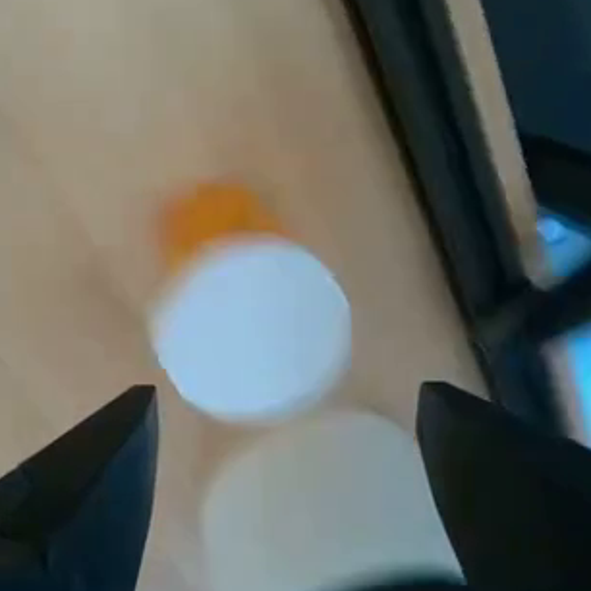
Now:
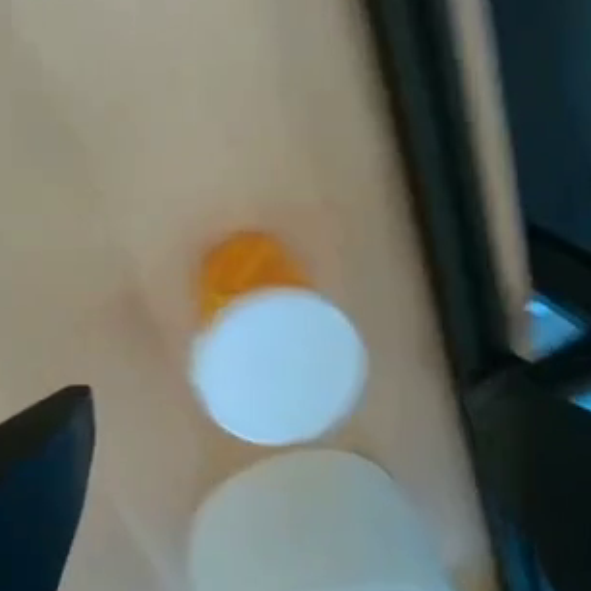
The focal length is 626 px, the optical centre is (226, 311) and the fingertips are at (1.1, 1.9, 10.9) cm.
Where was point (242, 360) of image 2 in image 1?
[208, 330]
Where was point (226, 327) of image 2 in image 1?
[183, 293]
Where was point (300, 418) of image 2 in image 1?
[284, 383]
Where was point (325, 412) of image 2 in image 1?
[312, 374]
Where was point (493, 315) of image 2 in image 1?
[499, 239]
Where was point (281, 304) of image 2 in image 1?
[242, 259]
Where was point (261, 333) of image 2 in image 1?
[229, 296]
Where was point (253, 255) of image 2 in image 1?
[218, 210]
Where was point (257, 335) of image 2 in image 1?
[225, 299]
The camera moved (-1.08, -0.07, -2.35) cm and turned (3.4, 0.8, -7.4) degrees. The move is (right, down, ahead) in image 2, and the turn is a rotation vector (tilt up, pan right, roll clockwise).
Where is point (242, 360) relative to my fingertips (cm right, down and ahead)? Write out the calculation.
In image 1: (208, 330)
Lens distortion: small
With the camera's turn undone = (208, 330) rotated by (-3.4, -0.8, 7.4) degrees = (194, 364)
Parallax in x = 194 - 242 = -48 px
Pixels from centre = 194 - 226 = -32 px
Depth = (focal length * move right - pixels from centre * move ahead) / parallax = (626 * (-1.08) - (-32) * (-2.35)) / (-48) = (-676.08 - 75.2) / (-48) = -751.28 / (-48) = 15.7 cm
Right of the camera = (x - centre x) * depth / focal length = (242 - 226) * 15.7 / 626 = 0.4 cm
Down from the camera = (y - centre y) * depth / focal length = (360 - 311) * 15.7 / 626 = 1.2 cm
Offset = (right, down, depth) - fingertips = (0.4, 1.2, 15.7) - (1.1, 1.9, 10.9) = (-0.7, -0.7, 4.8) cm
Between the fingers? no
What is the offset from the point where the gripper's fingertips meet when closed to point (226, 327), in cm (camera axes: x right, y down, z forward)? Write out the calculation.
In image 1: (183, 293)
Lens distortion: small
With the camera's turn undone = (183, 293) rotated by (-3.4, -0.8, 7.4) degrees = (175, 324)
Parallax in x = 175 - 226 = -51 px
Pixels from centre = 175 - 226 = -51 px
Depth = (focal length * move right - pixels from centre * move ahead) / parallax = (626 * (-1.08) - (-51) * (-2.35)) / (-51) = (-676.08 - 119.85) / (-51) = -795.93 / (-51) = 15.6 cm
Right of the camera = (x - centre x) * depth / focal length = (226 - 226) * 15.6 / 626 = 0.0 cm
Down from the camera = (y - centre y) * depth / focal length = (327 - 311) * 15.6 / 626 = 0.4 cm
Offset = (right, down, depth) - fingertips = (0.0, 0.4, 15.6) - (1.1, 1.9, 10.9) = (-1.1, -1.5, 4.7) cm
Between the fingers? no
